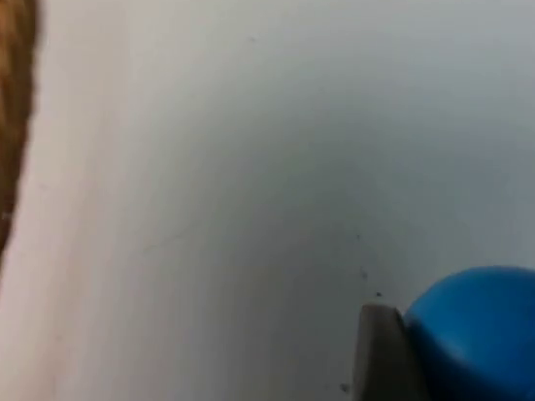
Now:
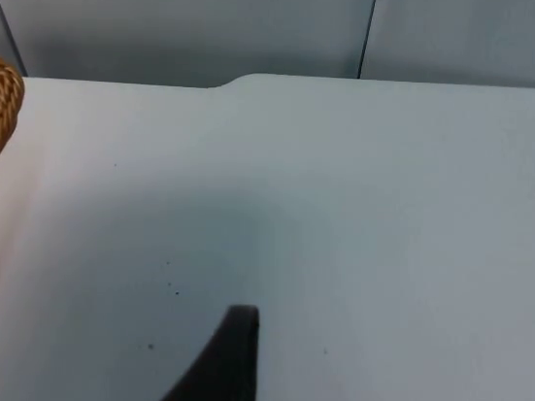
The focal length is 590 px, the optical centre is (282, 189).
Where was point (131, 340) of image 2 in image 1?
[317, 377]
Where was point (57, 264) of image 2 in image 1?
[196, 231]
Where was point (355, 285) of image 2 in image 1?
out of view
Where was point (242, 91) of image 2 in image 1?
out of view
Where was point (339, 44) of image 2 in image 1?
out of view
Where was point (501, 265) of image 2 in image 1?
out of view
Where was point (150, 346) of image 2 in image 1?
[348, 391]
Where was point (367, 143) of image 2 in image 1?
out of view
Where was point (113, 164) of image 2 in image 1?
[269, 48]
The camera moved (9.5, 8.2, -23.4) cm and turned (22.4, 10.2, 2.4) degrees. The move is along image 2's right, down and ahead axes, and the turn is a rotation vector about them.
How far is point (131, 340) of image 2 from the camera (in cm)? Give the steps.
Same point in image 1: (317, 377)
Lens distortion: small
Corrected for the turn = (317, 377) rotated by (-22.4, -10.2, -2.4) degrees = (221, 688)
Shift in y = 688 - 340 = 348 px
Pixels from centre = 688 - 189 = 499 px
Depth = (focal length * move down - pixels from centre * move ahead) / shift = (590 * 8.2 - 499 * (-23.4)) / 348 = (4838 - (-11676.6)) / 348 = 16514.6 / 348 = 47.5 cm
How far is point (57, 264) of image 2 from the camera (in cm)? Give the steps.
Same point in image 1: (196, 231)
Lens distortion: small
Corrected for the turn = (196, 231) rotated by (-22.4, -10.2, -2.4) degrees = (74, 499)
Shift in y = 499 - 264 = 235 px
Pixels from centre = 499 - 189 = 310 px
Depth = (focal length * move down - pixels from centre * move ahead) / shift = (590 * 8.2 - 310 * (-23.4)) / 235 = (4838 - (-7254)) / 235 = 12092 / 235 = 51.5 cm
